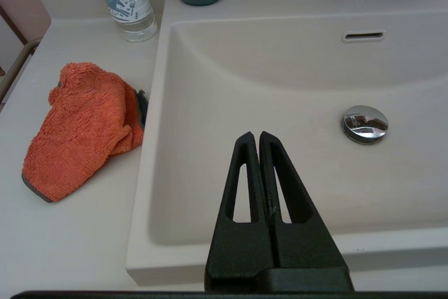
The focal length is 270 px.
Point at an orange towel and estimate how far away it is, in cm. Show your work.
Position in the image: (77, 128)
Endpoints: (64, 197), (113, 73)
Size in the image = sqrt((113 - 64)**2 + (197 - 73)**2) = 133 px
Actual size ~ 15.7 cm
Distance from the camera = focal length * actual size / size in the image = 270 * 15.7 / 133 = 31.9 cm
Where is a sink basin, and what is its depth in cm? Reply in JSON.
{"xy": [257, 95], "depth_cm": 45.8}
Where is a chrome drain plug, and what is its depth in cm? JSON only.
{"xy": [364, 123], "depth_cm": 41.8}
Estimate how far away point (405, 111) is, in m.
0.437
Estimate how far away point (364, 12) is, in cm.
40.2
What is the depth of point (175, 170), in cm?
29.1
